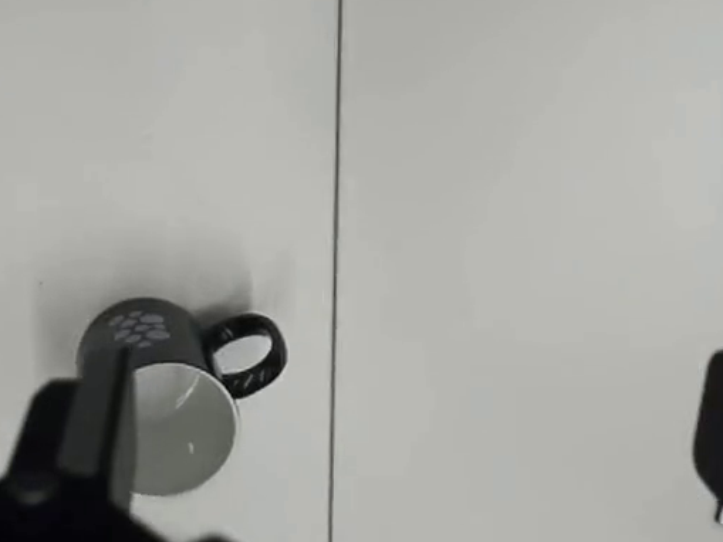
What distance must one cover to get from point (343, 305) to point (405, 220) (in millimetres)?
65

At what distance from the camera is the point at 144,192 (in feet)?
1.95

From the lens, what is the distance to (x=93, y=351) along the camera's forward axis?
601 millimetres

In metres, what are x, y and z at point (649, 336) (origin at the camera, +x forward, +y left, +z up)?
(0.726, -0.189, -0.044)

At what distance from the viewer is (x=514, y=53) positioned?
63.7 centimetres

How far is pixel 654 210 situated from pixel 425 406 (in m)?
0.19

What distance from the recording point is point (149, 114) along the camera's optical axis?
1.912ft

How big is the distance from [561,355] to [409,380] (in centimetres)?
10.4

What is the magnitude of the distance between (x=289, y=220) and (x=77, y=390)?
0.49m

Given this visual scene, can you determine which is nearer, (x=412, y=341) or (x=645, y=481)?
(x=412, y=341)

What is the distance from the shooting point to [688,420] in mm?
757

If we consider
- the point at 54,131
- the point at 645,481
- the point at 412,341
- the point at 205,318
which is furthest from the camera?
the point at 645,481

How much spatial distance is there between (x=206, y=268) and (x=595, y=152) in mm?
253

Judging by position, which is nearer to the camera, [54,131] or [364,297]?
[54,131]

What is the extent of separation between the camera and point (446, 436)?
2.316ft

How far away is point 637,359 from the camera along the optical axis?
0.73 meters

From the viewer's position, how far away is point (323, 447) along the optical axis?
0.68 m

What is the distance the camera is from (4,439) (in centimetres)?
61.7

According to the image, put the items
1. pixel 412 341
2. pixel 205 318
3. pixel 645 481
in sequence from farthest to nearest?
pixel 645 481 → pixel 412 341 → pixel 205 318

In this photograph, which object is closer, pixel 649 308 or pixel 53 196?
pixel 53 196

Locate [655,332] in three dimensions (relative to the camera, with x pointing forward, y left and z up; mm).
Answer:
(727, -193, -41)

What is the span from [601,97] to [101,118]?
0.30 metres

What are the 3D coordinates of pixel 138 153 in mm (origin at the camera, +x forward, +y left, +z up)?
(587, 128, 67)
